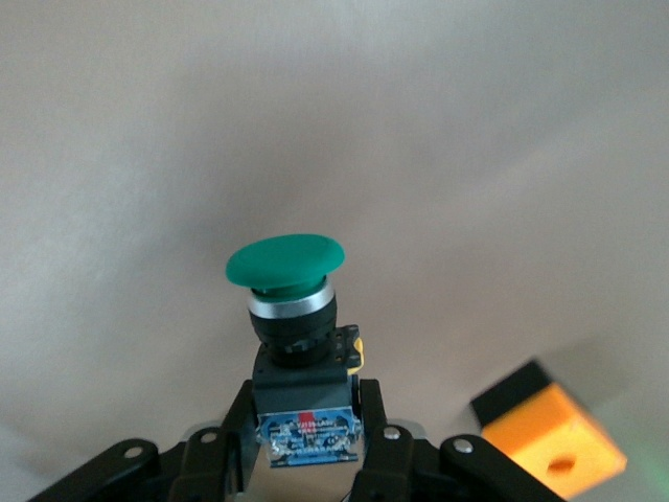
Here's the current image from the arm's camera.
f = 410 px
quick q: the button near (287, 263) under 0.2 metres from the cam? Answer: Yep
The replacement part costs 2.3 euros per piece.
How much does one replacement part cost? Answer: One replacement part costs 2.3 euros.
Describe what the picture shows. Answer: A push button with a green mushroom-shaped cap and a black body sits between black gripper fingers, with an orange and black block to the right on a plain greyish surface.
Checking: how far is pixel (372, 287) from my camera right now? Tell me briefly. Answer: Pixel (372, 287) sits about 0.300 metres away.
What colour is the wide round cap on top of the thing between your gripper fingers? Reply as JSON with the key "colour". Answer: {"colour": "green"}
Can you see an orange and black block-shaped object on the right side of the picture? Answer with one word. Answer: Yes
